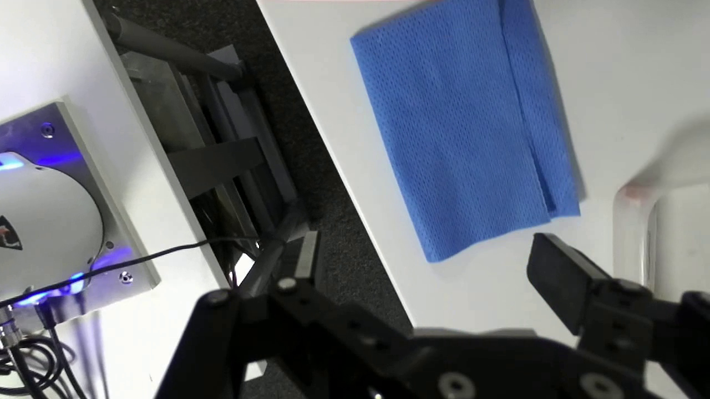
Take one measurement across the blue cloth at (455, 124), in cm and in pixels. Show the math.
Real span ≈ 13.5 cm
Edge pixels: (386, 147), (555, 92)
Apparent span = √((555 − 386)² + (147 − 92)²) = 178 px
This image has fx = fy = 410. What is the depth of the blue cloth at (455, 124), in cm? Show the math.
Distance = focal length × real span / apparent span = 410 × 13.5 / 178 = 31.1 cm
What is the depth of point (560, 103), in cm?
31.8
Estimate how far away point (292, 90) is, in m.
1.08
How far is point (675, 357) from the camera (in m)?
0.12
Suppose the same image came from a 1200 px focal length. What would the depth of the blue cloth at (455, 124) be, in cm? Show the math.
Distance = focal length × real span / apparent span = 1200 × 13.5 / 178 = 91.0 cm
